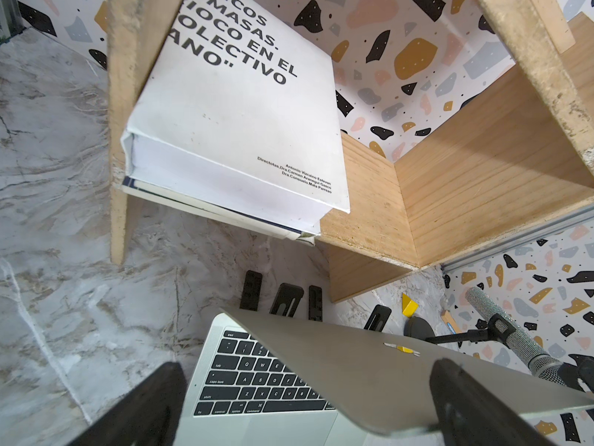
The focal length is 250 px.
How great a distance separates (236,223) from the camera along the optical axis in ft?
0.709

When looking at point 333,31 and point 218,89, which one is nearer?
point 218,89

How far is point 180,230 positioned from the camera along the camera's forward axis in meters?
0.421

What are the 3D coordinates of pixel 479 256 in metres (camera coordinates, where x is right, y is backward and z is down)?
(0.598, -0.785, 0.103)

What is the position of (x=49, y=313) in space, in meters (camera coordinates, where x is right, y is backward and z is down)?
(-0.287, -0.302, 0.098)

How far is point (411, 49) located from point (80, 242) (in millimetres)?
558

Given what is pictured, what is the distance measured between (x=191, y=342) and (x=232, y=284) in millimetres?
100

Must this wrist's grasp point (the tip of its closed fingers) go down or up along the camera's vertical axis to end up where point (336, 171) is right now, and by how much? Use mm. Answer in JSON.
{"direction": "up", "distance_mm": 95}

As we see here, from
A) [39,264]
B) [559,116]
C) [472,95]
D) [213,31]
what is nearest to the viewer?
[559,116]

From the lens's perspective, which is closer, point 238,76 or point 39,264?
point 238,76

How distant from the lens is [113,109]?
0.528 ft

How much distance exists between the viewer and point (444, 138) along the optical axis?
377 millimetres

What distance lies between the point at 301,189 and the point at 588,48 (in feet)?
1.149

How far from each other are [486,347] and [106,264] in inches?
36.57

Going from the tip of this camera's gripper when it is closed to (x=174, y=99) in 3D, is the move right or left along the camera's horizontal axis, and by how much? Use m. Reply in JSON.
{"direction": "left", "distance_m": 0.080}

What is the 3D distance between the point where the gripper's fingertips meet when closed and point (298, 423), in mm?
303

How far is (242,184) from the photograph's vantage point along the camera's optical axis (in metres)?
0.173

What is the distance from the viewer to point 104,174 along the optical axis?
1.316ft

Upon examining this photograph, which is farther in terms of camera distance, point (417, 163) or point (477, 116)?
point (417, 163)

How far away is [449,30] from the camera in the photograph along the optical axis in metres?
0.381

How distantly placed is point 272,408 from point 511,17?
0.380 m

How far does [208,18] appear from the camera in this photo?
21.9cm

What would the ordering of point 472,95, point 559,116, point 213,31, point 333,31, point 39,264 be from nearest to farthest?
point 559,116
point 213,31
point 39,264
point 333,31
point 472,95

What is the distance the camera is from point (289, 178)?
183 millimetres

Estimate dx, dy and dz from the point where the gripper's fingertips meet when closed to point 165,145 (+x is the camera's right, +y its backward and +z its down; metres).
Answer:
(-0.080, -0.055, -0.095)

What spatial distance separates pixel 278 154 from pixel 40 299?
13.13 inches

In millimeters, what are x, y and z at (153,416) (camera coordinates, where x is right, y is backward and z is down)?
(-43, -75, 54)
